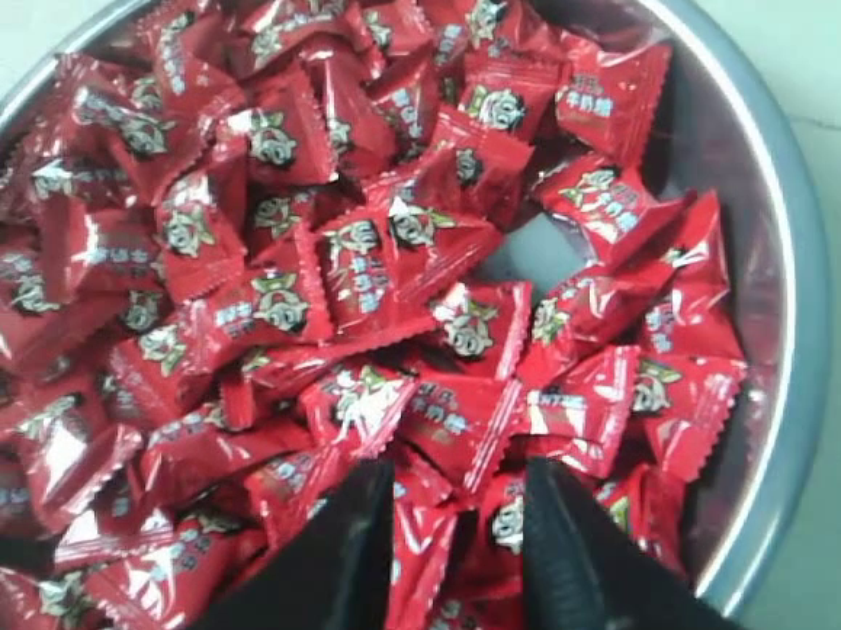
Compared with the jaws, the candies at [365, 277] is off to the left.
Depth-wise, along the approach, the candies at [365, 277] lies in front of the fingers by 68 mm.
